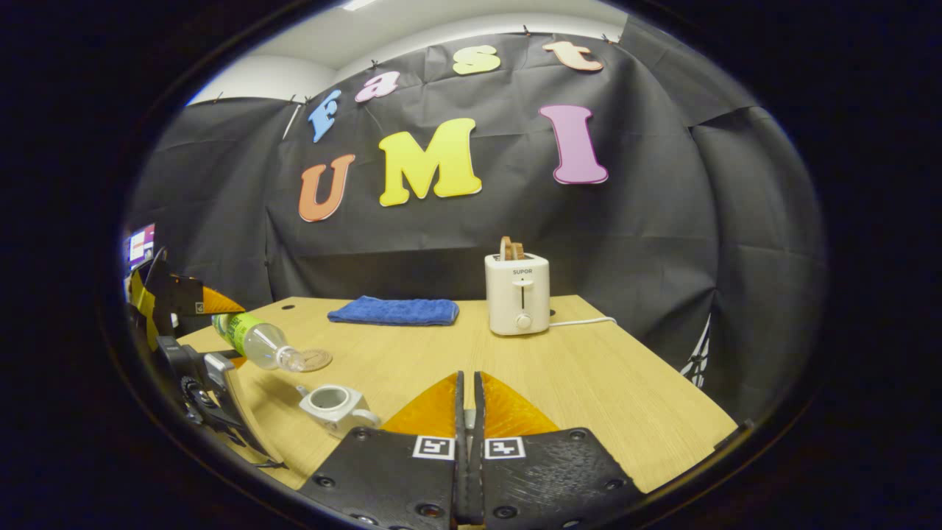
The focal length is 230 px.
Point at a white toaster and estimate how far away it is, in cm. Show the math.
Position in the image: (515, 277)
Edges: (486, 295), (549, 293)
Span in the image = sqrt((549 - 486)^2 + (295 - 293)^2) = 63 px
Real span: about 12.3 cm
Distance = focal length * real span / span in the image = 230 * 12.3 / 63 = 44.9 cm
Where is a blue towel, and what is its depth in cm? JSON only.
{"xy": [371, 310], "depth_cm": 59.0}
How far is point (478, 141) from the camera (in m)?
0.619
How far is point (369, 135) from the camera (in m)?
0.708
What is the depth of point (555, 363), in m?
0.327
